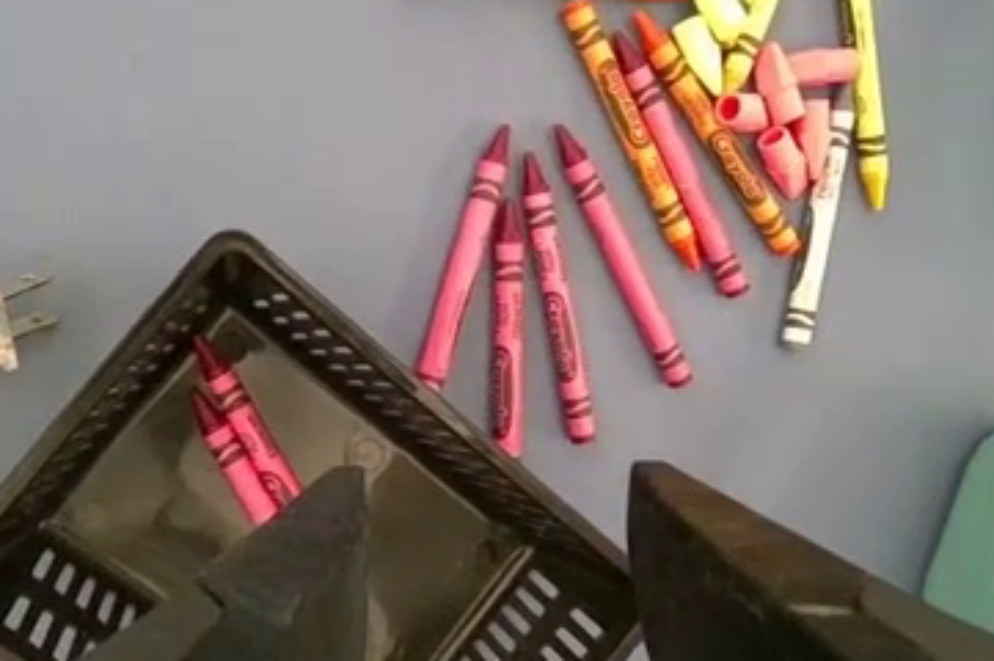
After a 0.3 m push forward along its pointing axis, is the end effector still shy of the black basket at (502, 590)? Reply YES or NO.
NO
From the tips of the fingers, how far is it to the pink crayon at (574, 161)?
0.187 m
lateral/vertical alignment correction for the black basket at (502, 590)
0.019 m to the right, 0.109 m down
